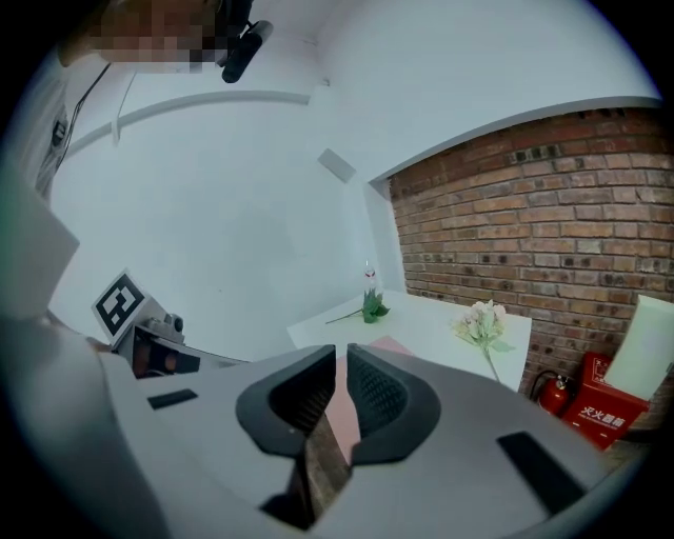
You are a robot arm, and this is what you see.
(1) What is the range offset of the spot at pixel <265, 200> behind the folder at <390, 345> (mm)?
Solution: 385 mm
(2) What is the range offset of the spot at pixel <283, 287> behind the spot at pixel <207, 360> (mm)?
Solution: 734 mm
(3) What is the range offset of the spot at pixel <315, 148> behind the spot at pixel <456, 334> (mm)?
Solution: 472 mm
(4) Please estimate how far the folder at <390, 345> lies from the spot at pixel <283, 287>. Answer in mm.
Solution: 629 mm
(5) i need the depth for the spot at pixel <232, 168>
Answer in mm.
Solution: 682 mm
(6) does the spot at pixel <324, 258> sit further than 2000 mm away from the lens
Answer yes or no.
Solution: no
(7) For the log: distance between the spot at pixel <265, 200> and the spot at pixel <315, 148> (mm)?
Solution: 501 mm
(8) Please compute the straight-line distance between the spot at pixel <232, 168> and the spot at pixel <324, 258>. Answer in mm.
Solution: 737 mm
